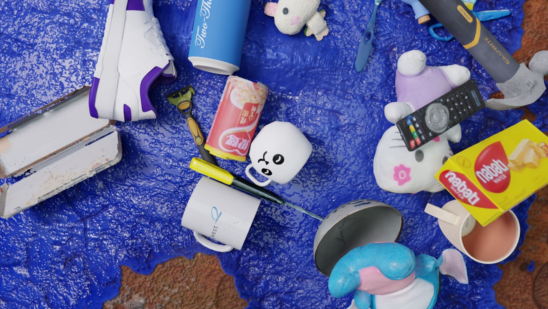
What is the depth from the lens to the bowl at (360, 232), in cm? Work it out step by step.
Opposite edges: (313, 258), (400, 212)
Actual span across the view ~ 15.0 cm
Span in pixels = sqrt((400 - 313)**2 + (258 - 212)**2) = 98 px
Focal length ~ 390 px
Distance = focal length * actual span / span in pixels = 390 * 15.0 / 98 = 59.7 cm
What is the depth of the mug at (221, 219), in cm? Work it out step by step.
Opposite edges: (187, 203), (249, 230)
Actual span across the view ~ 10.6 cm
Span in pixels = sqrt((249 - 187)**2 + (230 - 203)**2) = 68 px
Distance = focal length * actual span / span in pixels = 390 * 10.6 / 68 = 60.8 cm
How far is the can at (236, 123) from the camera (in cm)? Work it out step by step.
Opposite edges: (249, 80), (223, 158)
Actual span across the view ~ 12.7 cm
Span in pixels = sqrt((249 - 223)**2 + (158 - 80)**2) = 82 px
Distance = focal length * actual span / span in pixels = 390 * 12.7 / 82 = 60.4 cm
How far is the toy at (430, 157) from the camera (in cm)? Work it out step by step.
Opposite edges: (423, 52), (394, 192)
Actual span across the view ~ 21.5 cm
Span in pixels = sqrt((423 - 394)**2 + (192 - 52)**2) = 143 px
Distance = focal length * actual span / span in pixels = 390 * 21.5 / 143 = 58.6 cm
